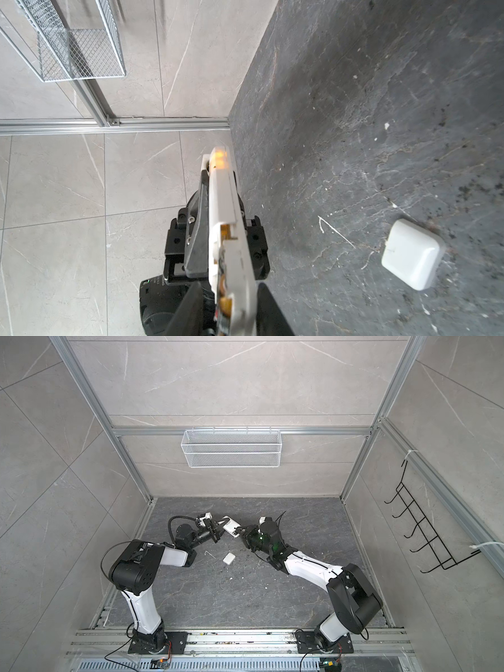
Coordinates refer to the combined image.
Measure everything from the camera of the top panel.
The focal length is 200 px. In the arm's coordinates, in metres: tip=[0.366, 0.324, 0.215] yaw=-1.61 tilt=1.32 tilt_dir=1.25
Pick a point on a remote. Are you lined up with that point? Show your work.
Remote: at (228, 215)
Spot straight below the gripper: (488, 236)
Error right in the image ≈ -0.009 m
Error up in the image ≈ 0.032 m
Image right, in the arm's axes = (cos(yaw), sin(yaw)) = (cos(-1.61), sin(-1.61)) = (-0.039, -0.999)
Image up, in the arm's axes = (-sin(yaw), cos(yaw)) = (0.999, -0.039)
Move = error right × image right + error up × image up = -0.009 × (-0.039, -0.999) + 0.032 × (0.999, -0.039) = (0.032, 0.008) m
New position = tip + move = (0.366, 0.324) + (0.032, 0.008) = (0.398, 0.332) m
Distance to move = √(0.032² + 0.008²) = 0.033 m
Lined up (within 0.02 m)? 0.033 ≥ 0.02, so no
